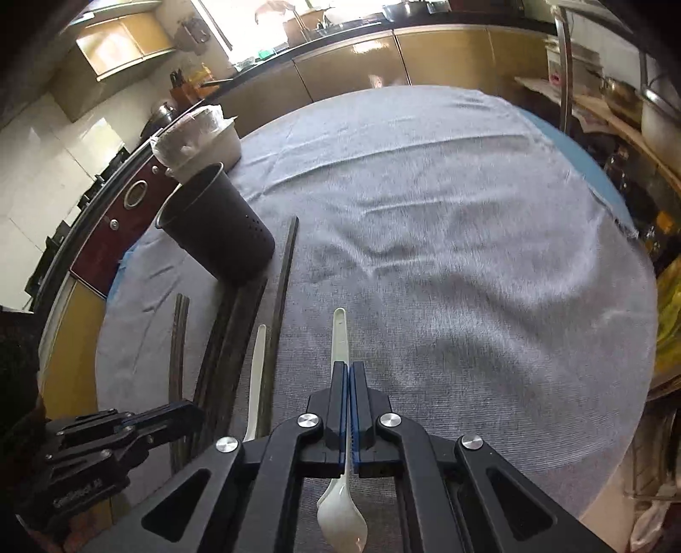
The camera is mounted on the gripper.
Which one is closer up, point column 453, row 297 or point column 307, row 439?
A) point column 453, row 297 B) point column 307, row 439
B) point column 307, row 439
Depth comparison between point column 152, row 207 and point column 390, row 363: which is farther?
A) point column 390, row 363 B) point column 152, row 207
B) point column 152, row 207
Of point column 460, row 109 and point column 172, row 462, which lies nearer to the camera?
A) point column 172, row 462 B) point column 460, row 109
A) point column 172, row 462
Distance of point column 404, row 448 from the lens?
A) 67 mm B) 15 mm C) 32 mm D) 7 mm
A) 67 mm
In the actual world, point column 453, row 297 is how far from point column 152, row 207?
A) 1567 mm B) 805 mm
B) 805 mm
